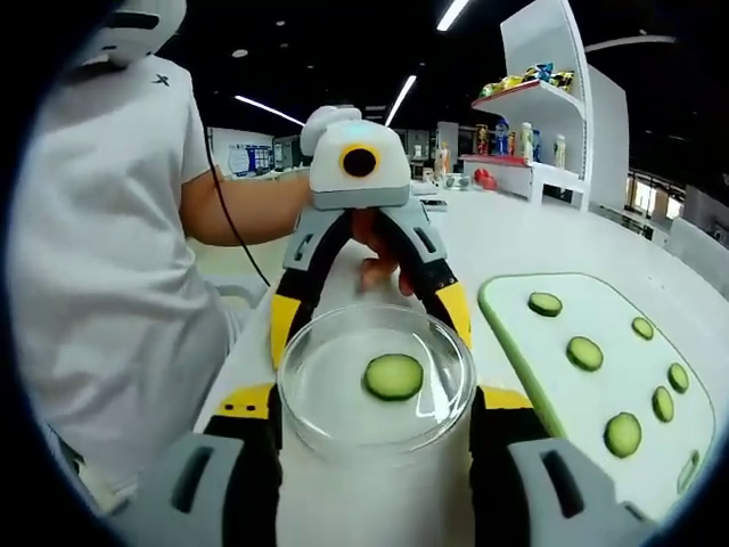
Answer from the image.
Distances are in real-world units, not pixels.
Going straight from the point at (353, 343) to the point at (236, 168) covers 251.1 inches.
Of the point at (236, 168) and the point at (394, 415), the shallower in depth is the point at (394, 415).
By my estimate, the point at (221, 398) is 4.3 inches from the camera.
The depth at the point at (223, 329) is 9.9 inches.
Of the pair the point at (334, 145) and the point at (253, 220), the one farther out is the point at (253, 220).
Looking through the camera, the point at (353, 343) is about 5.6 inches away.
